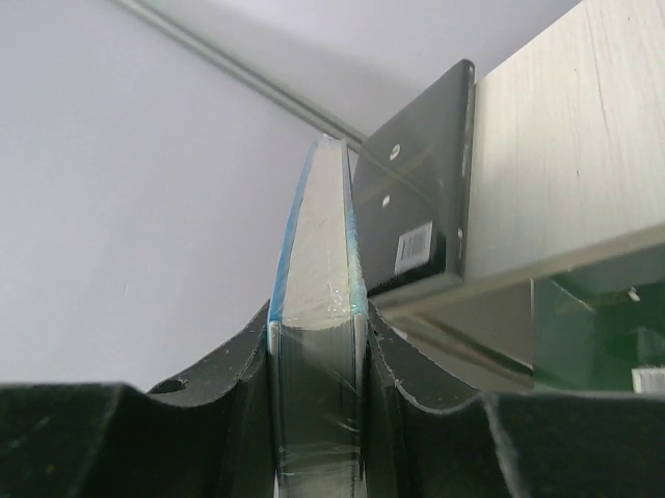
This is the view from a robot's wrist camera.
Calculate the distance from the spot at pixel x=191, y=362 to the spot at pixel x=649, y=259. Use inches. 25.9 inches
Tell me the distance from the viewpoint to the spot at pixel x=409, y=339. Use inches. 15.5 inches
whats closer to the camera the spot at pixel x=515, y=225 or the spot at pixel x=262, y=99 the spot at pixel x=515, y=225
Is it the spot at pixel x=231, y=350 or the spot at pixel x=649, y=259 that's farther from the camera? the spot at pixel x=649, y=259
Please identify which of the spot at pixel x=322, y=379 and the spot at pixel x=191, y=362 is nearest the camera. the spot at pixel x=322, y=379
